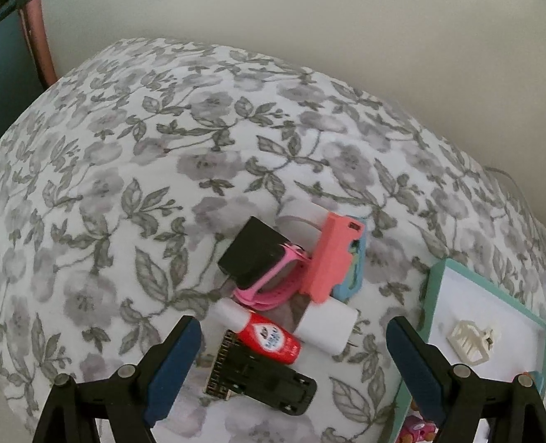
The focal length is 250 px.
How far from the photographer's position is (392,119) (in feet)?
1.191

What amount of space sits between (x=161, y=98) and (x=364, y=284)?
0.385 meters

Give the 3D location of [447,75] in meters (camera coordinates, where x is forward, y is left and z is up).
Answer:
(0.308, -0.291, 0.267)

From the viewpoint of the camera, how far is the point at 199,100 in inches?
13.29

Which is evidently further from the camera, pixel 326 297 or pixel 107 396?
pixel 326 297

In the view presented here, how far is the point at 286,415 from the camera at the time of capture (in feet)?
0.546

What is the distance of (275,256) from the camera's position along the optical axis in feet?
0.614

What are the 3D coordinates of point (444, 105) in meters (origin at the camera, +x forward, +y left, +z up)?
(0.353, -0.305, 0.224)

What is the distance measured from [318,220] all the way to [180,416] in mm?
207

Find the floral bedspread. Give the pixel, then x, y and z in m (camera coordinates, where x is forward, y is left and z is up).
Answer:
(128, 197), at (0.249, 0.160, 0.030)

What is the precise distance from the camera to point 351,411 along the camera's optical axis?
17.0 cm

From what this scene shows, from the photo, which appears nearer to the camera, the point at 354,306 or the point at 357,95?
the point at 354,306

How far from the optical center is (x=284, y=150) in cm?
29.8

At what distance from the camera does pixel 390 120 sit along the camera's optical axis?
35.9 cm

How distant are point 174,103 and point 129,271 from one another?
255 mm

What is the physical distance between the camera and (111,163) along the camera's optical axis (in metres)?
0.271

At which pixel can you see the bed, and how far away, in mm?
[128, 173], 264 mm

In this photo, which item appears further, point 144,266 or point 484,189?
point 484,189

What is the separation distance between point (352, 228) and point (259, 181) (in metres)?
0.122
